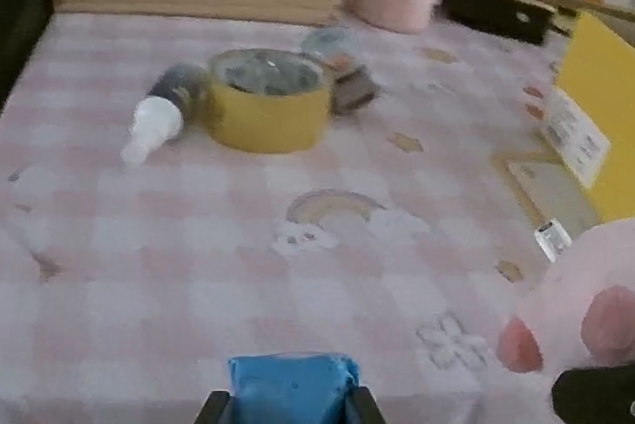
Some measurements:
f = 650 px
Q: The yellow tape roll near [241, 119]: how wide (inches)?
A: That'd be about 3.3 inches.
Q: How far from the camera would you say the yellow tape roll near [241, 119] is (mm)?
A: About 427 millimetres.
